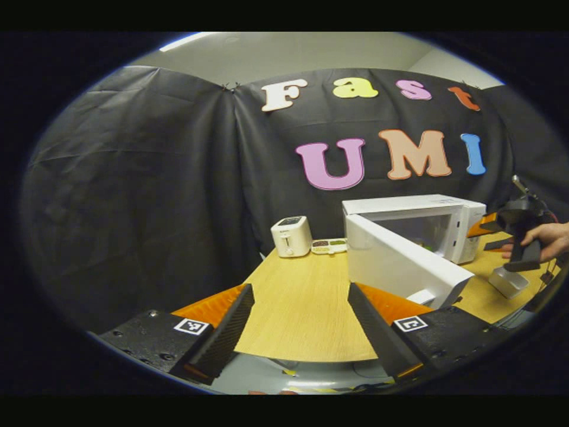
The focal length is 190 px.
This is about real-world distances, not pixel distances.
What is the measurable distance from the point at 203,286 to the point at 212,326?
0.763 meters

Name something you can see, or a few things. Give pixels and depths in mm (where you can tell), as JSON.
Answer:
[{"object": "white toaster", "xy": [290, 236], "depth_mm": 704}, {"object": "oven door", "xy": [401, 267]}, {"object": "small tray", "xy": [329, 245], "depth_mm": 781}]

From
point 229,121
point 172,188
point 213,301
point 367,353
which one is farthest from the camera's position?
point 229,121

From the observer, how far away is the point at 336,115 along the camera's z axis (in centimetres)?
76.7

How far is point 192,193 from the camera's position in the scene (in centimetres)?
71.5

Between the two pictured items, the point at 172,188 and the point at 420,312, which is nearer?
the point at 420,312

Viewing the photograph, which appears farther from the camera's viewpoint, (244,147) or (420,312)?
(244,147)

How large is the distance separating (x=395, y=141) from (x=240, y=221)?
889 millimetres

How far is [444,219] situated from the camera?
1.324ft

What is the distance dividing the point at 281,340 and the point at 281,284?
260mm

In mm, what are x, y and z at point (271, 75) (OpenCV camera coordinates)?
(-92, -886, 795)

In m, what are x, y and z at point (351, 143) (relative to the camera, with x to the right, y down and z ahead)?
(0.301, -0.368, 0.781)

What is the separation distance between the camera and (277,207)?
92.0cm

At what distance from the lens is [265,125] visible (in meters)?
0.850

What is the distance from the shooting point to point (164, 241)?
58.7 centimetres

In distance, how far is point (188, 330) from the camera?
0.063 meters

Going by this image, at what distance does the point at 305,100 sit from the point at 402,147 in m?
0.536

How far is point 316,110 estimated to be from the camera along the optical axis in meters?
0.780
